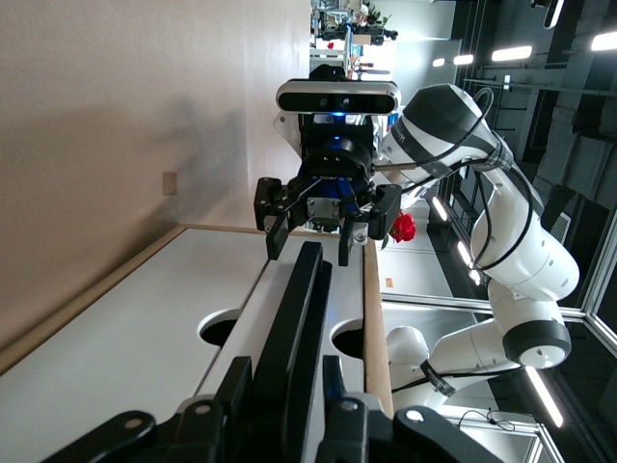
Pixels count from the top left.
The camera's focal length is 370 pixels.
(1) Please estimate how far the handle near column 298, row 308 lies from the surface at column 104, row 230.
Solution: Looks like 0.173 metres.
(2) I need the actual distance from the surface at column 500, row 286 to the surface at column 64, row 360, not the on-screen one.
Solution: My estimate is 0.619 metres.
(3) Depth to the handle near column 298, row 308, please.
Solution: The depth is 0.198 metres.
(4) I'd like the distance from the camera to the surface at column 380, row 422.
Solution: Approximately 0.115 metres.
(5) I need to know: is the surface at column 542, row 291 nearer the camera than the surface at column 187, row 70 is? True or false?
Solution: false
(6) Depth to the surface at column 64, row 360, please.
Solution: 0.202 metres or so.
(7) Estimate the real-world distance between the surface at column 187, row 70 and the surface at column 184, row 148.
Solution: The distance is about 0.080 metres.
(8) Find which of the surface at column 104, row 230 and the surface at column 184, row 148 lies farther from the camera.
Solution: The surface at column 184, row 148 is further.
